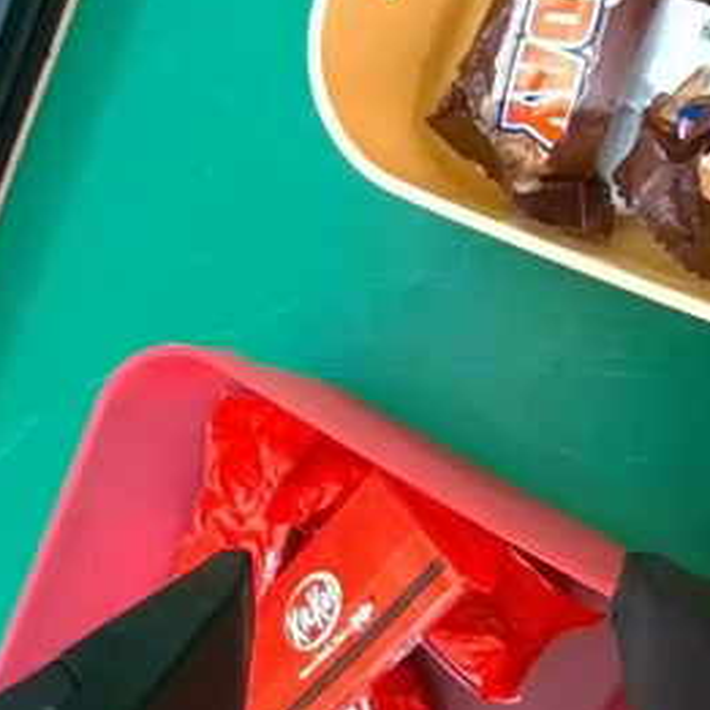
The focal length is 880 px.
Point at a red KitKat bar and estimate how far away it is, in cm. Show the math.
Location: (395, 553)
Edge pixels: (298, 556), (394, 665)
Span in pixels = sqrt((394 - 298)^2 + (665 - 556)^2) = 145 px
True span ≈ 3.2 cm
Distance from the camera = focal length * true span / span in pixels = 880 * 3.2 / 145 = 19.4 cm
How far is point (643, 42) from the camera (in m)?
0.175
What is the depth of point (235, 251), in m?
0.234
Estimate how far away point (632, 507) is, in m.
0.204
